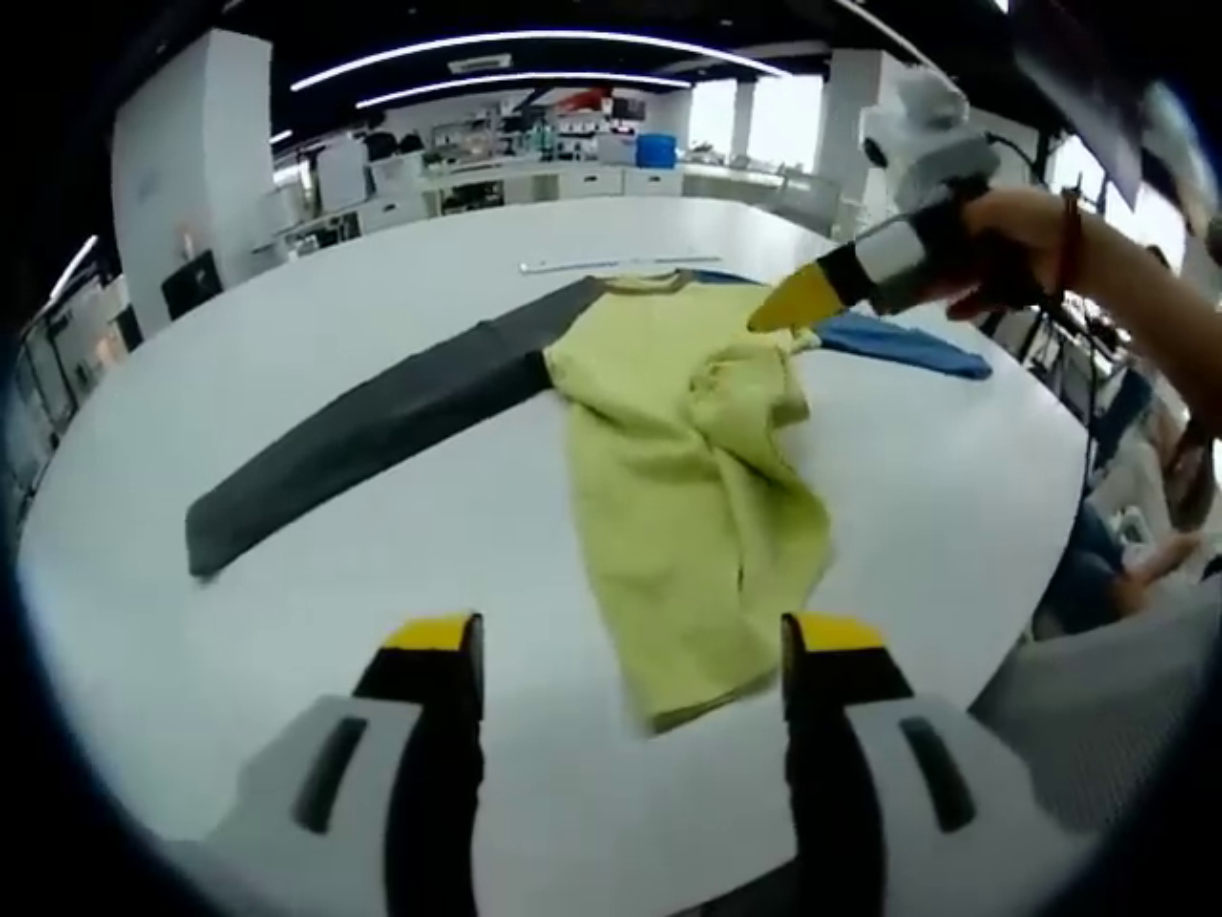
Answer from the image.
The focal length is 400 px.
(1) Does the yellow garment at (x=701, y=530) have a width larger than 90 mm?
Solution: yes
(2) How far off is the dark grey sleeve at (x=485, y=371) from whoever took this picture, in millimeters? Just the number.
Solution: 283
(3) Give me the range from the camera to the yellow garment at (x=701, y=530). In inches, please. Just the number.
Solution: 7.9
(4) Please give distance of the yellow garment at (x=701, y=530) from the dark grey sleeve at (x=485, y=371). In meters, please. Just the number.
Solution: 0.192
